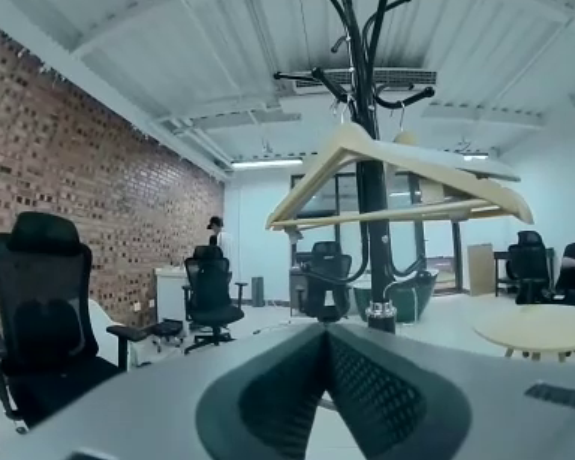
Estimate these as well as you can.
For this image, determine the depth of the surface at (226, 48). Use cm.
288 cm
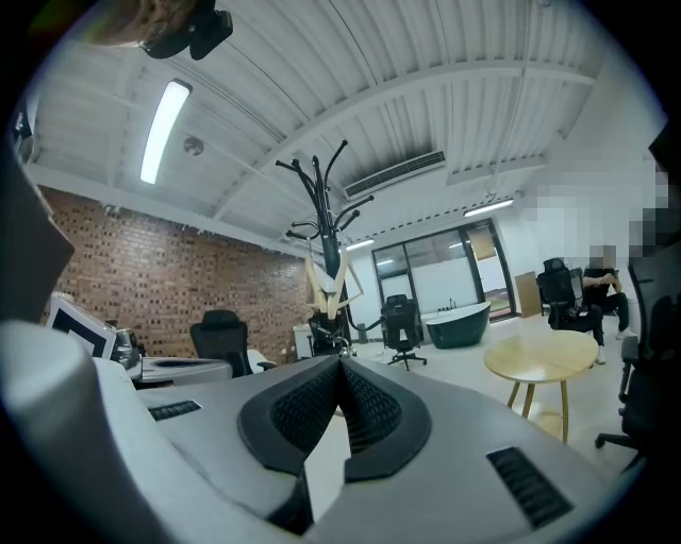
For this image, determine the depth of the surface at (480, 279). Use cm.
537 cm
